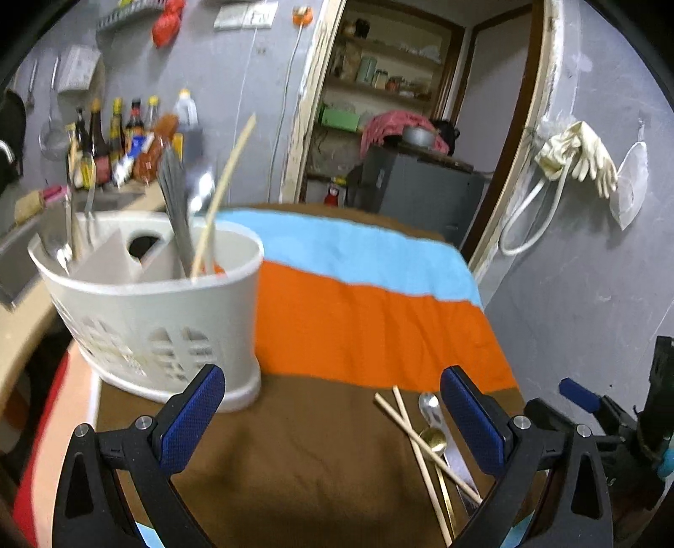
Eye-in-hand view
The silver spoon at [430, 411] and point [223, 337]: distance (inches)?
7.2in

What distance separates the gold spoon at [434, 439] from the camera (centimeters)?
18.3cm

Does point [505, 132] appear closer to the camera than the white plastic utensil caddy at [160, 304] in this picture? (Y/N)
N

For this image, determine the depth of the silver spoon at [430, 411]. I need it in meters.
0.205m

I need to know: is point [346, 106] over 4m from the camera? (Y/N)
N

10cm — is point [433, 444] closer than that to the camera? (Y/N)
N

